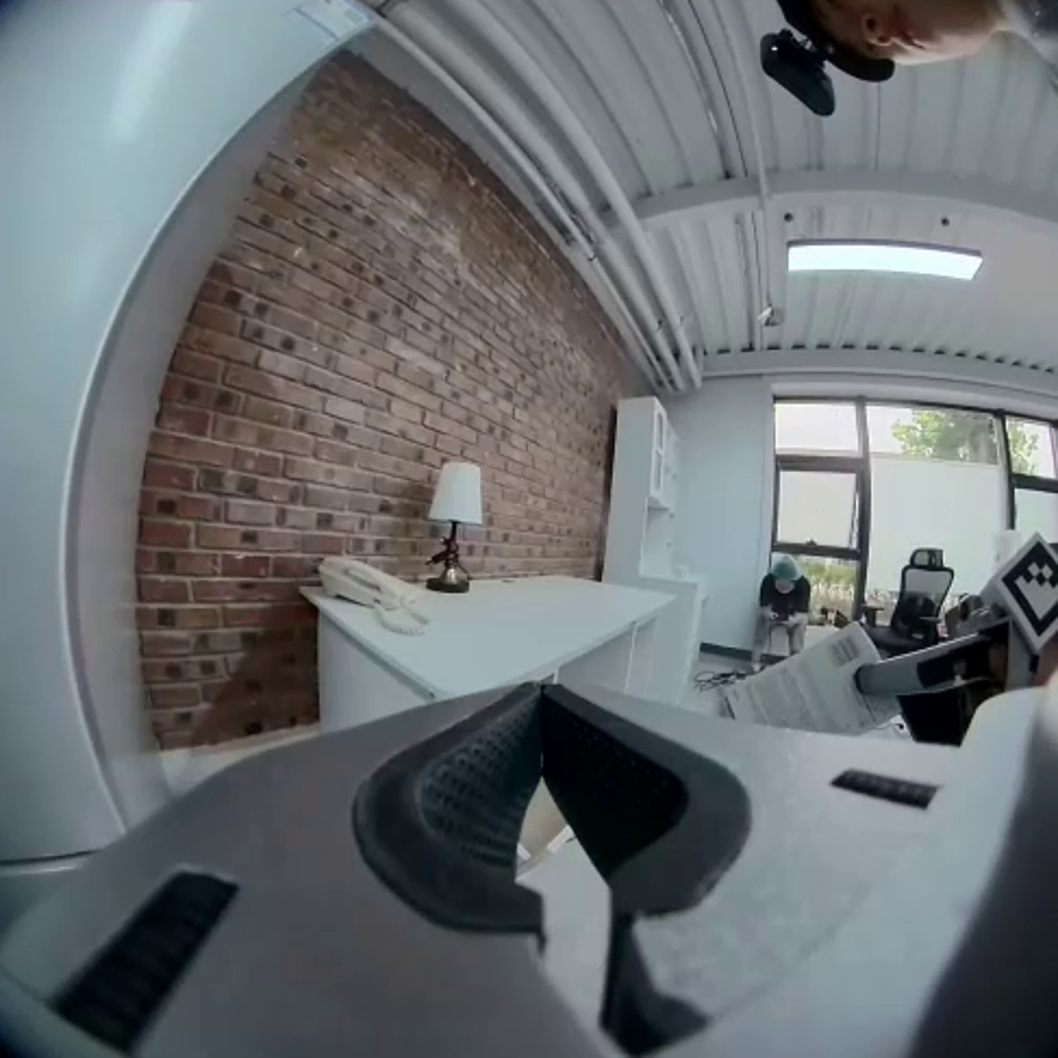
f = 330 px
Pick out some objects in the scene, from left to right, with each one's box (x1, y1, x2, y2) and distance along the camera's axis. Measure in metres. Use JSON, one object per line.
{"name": "white telephone", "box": [319, 556, 430, 637], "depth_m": 0.642}
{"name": "white table lamp", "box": [428, 463, 482, 593], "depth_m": 0.913}
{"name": "white cabinet", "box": [604, 398, 706, 704], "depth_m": 1.953}

